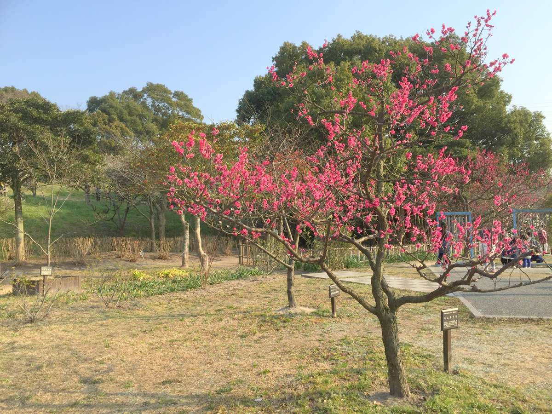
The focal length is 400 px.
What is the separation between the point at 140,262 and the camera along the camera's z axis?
52.3 ft

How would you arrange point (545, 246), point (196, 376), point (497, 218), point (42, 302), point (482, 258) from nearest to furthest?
1. point (482, 258)
2. point (196, 376)
3. point (42, 302)
4. point (545, 246)
5. point (497, 218)

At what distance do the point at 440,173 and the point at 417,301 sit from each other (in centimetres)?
289

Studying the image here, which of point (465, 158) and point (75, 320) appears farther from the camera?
point (465, 158)

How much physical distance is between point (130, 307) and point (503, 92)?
81.7 feet

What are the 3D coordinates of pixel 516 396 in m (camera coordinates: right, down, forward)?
(2.04, 1.61, 3.43)

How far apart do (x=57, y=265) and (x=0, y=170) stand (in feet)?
13.9

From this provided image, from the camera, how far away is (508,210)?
10.0 meters

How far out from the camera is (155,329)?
619 centimetres

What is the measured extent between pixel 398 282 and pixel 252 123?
42.8 ft

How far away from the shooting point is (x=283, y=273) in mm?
12570

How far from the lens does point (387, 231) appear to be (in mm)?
3910

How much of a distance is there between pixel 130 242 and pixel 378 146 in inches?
597

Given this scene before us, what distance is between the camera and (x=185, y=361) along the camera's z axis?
188 inches

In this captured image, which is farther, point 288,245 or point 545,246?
point 545,246

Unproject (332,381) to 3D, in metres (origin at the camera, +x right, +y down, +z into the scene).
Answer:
(0.54, 1.68, 3.91)

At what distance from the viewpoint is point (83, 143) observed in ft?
53.3

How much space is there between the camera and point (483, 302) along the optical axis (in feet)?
23.7

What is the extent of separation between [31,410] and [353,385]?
9.45 ft

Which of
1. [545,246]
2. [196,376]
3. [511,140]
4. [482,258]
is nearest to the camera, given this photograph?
[482,258]

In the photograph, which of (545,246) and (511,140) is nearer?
(545,246)

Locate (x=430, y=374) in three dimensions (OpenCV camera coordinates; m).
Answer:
(1.50, 1.63, 3.92)

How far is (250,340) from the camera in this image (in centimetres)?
558
